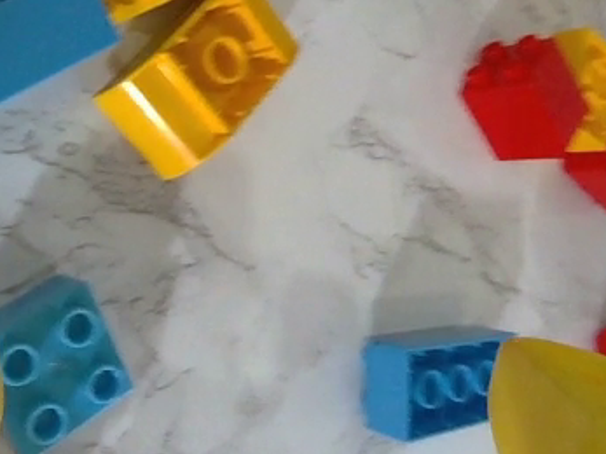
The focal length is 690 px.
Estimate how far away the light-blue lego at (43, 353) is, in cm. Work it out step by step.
Actual size: about 3.5 cm
Endpoints: (17, 297), (78, 427)
Apparent size = sqrt((78 - 17)^2 + (427 - 297)^2) = 144 px
Distance from the camera = focal length * actual size / apparent size = 690 * 3.5 / 144 = 16.8 cm
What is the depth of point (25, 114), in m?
0.18
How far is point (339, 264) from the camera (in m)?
0.24
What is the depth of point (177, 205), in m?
0.20
